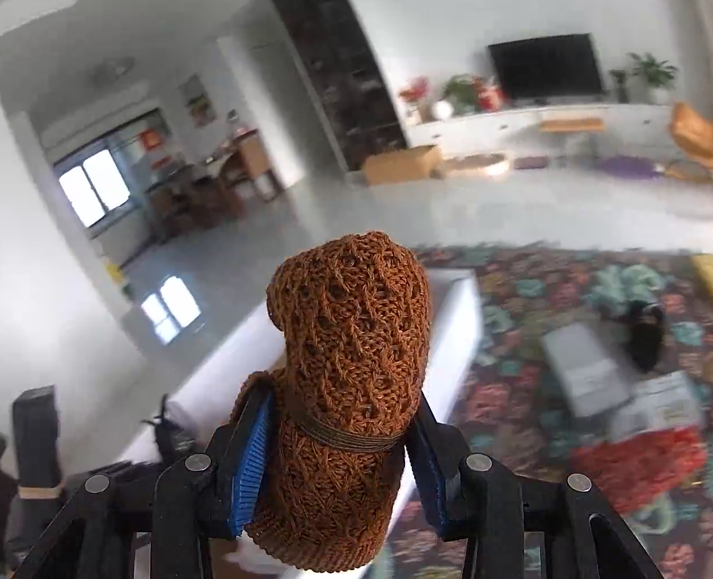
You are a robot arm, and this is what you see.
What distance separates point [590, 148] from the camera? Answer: ~201.5 cm
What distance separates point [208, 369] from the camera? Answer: ~45.6 cm
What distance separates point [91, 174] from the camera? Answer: ~349.8 cm
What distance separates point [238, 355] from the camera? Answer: ~50.1 cm
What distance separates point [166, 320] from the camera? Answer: ~230.4 cm
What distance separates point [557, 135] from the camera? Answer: ~212.4 cm
